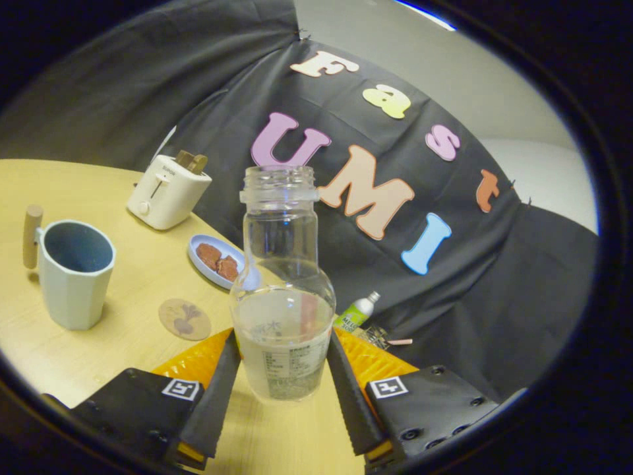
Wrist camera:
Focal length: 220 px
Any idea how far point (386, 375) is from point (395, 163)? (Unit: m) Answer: Looks like 0.966 metres.
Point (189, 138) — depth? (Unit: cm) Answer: Depth: 81.4 centimetres.
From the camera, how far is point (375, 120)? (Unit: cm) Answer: 87.1 centimetres or so.
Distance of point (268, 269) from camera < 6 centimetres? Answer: no
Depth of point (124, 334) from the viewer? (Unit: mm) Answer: That's 165 millimetres.
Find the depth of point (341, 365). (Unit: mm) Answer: It's about 97 millimetres away.
